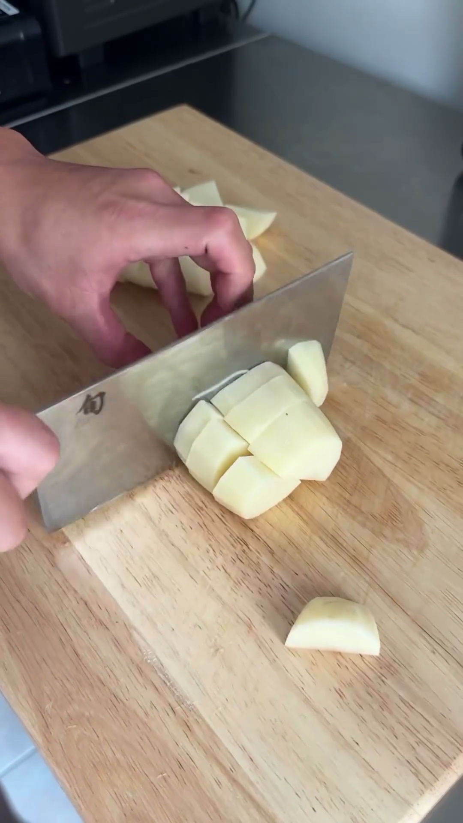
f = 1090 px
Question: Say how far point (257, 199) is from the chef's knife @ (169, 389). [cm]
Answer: approximately 21.2 centimetres

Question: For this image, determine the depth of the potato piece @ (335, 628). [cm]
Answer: approximately 46.3 centimetres

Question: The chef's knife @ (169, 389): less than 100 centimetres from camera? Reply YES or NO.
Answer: YES

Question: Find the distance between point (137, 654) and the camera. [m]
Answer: approximately 0.471 metres

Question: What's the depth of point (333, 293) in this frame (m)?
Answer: approximately 0.541 metres

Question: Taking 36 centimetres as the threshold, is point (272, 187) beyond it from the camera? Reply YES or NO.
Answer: YES

